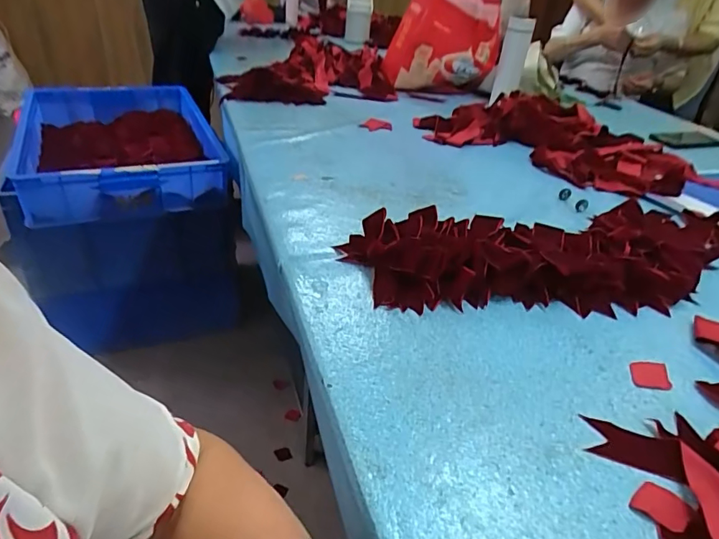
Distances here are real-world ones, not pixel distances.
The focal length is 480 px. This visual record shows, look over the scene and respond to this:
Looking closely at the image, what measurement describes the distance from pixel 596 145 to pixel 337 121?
56.8 cm

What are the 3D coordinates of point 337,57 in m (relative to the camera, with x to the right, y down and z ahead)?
(-0.067, -0.627, 1.394)

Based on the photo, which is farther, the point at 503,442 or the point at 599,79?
the point at 599,79

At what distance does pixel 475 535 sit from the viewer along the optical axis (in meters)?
0.331

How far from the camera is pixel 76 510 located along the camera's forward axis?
0.219 m

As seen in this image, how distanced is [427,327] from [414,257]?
80 mm

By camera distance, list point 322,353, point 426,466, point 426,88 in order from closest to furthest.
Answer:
point 426,466
point 322,353
point 426,88

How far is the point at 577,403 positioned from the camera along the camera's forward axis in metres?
0.440

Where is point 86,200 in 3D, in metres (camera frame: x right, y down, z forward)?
(-0.544, -0.138, 0.932)

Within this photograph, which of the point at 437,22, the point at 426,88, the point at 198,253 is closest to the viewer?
the point at 198,253

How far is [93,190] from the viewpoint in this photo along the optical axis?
0.921 meters

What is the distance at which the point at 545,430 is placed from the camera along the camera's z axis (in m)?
0.411

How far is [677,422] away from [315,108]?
949 mm

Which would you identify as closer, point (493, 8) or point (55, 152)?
point (55, 152)

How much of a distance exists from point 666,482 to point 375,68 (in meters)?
1.187

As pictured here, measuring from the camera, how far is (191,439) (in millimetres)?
316

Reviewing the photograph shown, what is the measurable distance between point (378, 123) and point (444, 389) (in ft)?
2.495

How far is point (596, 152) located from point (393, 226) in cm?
61.8

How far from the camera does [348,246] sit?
0.611 metres

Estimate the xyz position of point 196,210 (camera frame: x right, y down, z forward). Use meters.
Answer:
(-0.356, -0.128, 1.026)

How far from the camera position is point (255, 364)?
4.667 feet

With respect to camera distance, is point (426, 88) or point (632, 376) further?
point (426, 88)

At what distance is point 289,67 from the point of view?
1467 mm
